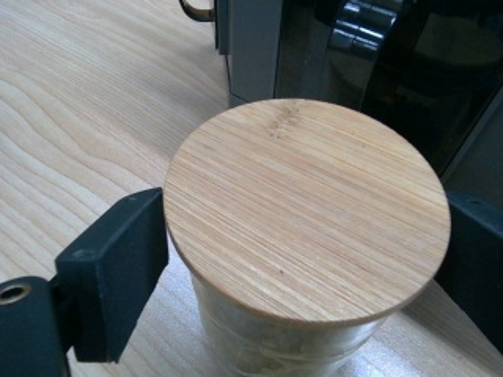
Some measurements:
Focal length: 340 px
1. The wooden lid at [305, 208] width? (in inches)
2.2 inches, roughly.
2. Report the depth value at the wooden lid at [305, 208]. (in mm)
Its depth is about 67 millimetres.
